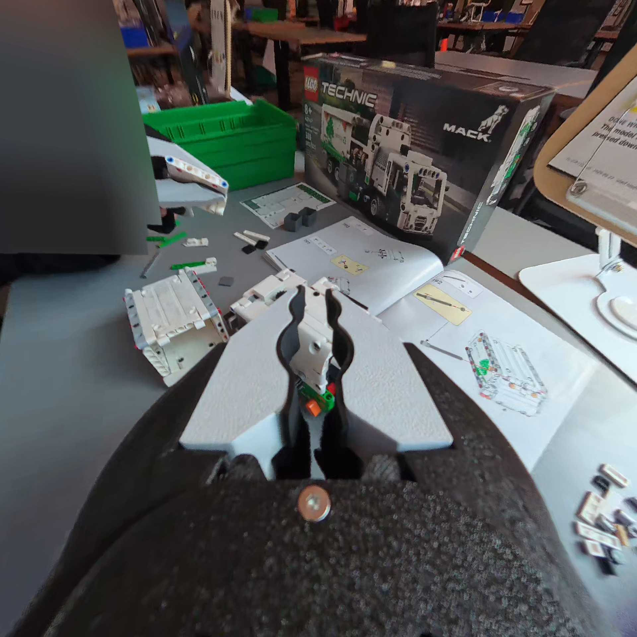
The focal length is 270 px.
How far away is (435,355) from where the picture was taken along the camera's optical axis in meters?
0.285

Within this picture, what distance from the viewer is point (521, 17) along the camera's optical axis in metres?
4.422

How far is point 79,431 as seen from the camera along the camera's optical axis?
0.798 ft

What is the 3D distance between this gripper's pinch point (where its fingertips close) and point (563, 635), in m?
0.134

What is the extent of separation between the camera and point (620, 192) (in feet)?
0.779

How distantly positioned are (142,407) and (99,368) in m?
0.078

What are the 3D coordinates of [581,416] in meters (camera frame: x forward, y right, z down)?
(0.245, 0.242, 0.090)

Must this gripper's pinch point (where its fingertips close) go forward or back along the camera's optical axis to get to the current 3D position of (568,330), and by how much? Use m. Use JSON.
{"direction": "forward", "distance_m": 0.158}

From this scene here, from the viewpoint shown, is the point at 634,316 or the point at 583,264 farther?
the point at 583,264

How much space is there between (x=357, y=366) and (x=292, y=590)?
2.14 inches

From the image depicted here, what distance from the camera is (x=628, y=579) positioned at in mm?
176

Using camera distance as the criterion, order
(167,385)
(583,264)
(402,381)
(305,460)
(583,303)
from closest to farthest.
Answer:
1. (402,381)
2. (305,460)
3. (167,385)
4. (583,303)
5. (583,264)

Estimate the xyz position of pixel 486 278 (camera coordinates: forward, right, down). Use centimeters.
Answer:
(37.1, 23.4, -5.6)

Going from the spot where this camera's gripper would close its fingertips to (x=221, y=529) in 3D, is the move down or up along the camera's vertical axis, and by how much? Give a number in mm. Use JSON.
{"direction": "down", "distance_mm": 52}

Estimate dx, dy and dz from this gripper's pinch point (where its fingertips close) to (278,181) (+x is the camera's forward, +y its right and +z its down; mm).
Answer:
(422, -84, -279)

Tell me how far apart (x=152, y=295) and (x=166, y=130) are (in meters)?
0.511

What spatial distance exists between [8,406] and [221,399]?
0.336 meters

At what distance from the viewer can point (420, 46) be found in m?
1.145

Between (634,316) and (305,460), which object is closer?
(305,460)

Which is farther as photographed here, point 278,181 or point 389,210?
point 278,181

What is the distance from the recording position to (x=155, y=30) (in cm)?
197.3

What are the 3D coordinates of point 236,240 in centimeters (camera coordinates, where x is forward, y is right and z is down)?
(43.5, -13.4, -12.8)

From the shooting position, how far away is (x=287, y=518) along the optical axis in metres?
0.047

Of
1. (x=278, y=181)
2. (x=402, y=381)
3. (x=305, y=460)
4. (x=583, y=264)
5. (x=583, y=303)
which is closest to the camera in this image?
(x=402, y=381)

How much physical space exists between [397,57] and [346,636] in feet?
5.864

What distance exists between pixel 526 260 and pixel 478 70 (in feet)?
5.876

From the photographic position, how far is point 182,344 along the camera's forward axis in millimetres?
286
